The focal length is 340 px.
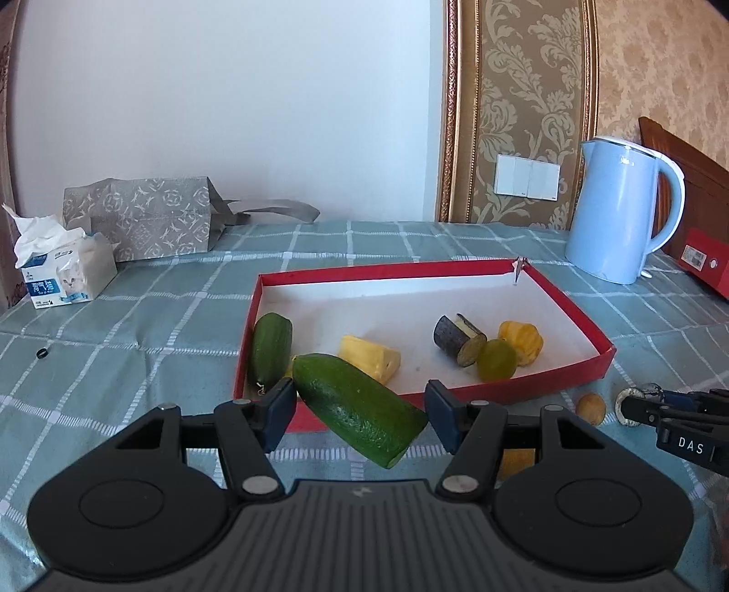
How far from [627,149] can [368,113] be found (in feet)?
1.763

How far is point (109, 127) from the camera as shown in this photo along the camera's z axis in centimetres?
60.6

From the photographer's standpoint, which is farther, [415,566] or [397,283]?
[397,283]

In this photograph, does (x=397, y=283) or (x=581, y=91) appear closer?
(x=397, y=283)

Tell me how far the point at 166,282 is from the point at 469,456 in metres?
0.448

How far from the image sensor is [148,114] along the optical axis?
0.614 m

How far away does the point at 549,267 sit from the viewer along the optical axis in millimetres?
482

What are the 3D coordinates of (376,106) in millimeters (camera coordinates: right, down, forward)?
(34, -440, 672)

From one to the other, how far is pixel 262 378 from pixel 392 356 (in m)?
0.097

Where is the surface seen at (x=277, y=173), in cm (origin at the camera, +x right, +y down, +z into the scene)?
(-19.3, -29.8, 73.0)

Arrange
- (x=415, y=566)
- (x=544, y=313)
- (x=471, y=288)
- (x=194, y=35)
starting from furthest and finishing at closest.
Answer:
(x=194, y=35)
(x=471, y=288)
(x=544, y=313)
(x=415, y=566)

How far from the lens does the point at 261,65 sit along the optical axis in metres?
0.601

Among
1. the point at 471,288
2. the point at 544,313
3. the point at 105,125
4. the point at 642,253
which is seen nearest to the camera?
the point at 544,313

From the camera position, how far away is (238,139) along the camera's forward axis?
0.680 metres

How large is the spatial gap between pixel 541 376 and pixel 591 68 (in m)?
0.811

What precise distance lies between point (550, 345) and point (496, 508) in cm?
30.0

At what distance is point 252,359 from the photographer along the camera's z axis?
0.795ft

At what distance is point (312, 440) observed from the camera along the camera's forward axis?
0.216 metres

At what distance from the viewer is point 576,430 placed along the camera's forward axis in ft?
0.249

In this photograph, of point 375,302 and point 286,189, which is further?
point 286,189

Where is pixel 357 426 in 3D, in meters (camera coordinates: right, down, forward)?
(-0.001, 0.049, 0.130)

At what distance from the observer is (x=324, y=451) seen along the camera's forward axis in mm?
209

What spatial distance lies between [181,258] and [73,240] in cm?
17.9
